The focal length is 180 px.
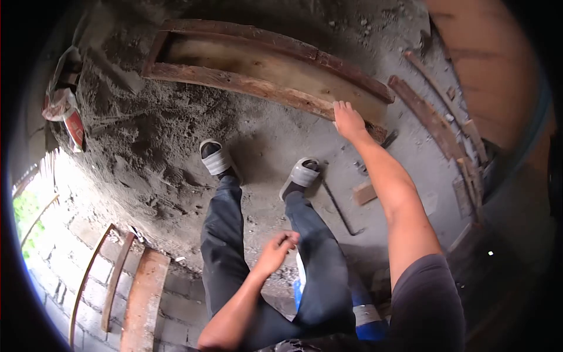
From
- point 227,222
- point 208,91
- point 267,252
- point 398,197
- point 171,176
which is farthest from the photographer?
point 171,176

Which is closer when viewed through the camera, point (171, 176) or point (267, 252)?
point (267, 252)

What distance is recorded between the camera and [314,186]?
89.7 cm

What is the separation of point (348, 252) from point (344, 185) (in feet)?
2.059

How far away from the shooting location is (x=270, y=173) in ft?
2.766

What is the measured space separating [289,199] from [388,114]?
0.669 metres

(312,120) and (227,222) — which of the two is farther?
(312,120)

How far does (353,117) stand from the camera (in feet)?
1.522

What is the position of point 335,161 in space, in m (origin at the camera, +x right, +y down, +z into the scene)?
(0.240, -0.073, 0.875)

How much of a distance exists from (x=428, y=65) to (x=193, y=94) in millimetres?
1204

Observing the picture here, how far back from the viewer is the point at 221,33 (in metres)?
0.393

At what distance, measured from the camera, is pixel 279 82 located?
51.7 cm

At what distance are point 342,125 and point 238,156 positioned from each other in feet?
1.580

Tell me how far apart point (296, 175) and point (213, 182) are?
388mm

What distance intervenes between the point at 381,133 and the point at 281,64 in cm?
41.9

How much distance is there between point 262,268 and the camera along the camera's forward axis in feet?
1.159

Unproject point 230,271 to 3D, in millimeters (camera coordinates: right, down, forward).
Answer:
(-135, 227, 371)

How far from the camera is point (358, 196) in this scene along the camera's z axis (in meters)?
0.987

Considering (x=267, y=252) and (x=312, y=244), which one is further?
(x=312, y=244)

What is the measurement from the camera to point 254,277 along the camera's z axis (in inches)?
13.52

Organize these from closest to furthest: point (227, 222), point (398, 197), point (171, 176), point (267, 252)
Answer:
point (398, 197), point (267, 252), point (227, 222), point (171, 176)

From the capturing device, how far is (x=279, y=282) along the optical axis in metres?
1.280

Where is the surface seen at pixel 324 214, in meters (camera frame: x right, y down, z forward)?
(0.220, 0.220, 1.024)
